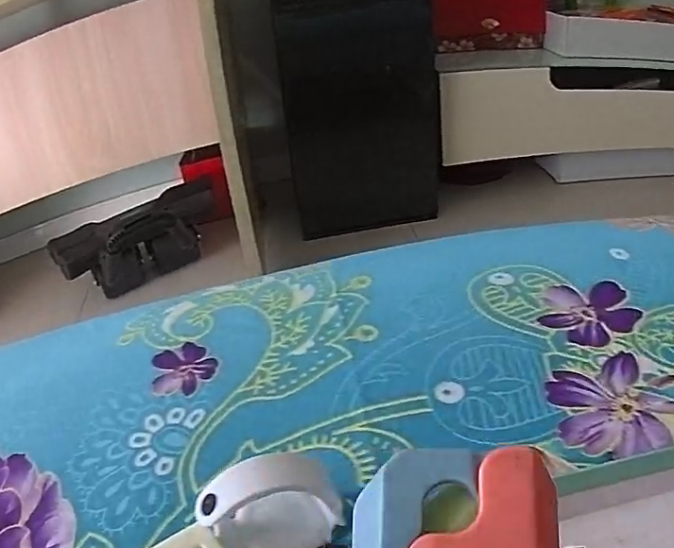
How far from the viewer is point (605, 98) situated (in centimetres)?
126.2

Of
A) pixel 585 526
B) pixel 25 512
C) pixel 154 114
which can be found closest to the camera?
pixel 585 526

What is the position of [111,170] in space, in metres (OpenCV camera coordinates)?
(-0.562, -0.276, 1.359)

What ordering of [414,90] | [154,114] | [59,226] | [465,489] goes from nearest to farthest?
[465,489] < [414,90] < [154,114] < [59,226]

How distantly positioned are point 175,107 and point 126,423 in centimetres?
114.0

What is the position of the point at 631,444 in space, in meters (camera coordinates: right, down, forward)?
(0.143, 0.080, 0.248)

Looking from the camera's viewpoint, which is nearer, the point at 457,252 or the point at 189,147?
the point at 457,252

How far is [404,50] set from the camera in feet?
3.752

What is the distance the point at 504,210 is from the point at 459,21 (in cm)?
49.1

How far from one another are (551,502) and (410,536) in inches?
1.14

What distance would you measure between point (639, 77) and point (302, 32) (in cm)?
82.2

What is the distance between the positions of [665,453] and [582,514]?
1.79 inches

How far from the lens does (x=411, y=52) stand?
45.29 inches

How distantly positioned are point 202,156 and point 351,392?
1.245 m

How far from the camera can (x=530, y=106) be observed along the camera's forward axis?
1260 millimetres

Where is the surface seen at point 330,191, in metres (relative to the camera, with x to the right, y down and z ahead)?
(-0.018, -0.185, 1.290)

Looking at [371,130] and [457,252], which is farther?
[371,130]

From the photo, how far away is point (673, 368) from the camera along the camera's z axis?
28.2 cm

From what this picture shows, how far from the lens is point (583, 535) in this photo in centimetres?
21.0

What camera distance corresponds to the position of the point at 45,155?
129.9 cm

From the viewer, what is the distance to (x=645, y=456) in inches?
8.18

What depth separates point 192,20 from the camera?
1204 mm

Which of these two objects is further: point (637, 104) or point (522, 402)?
point (637, 104)
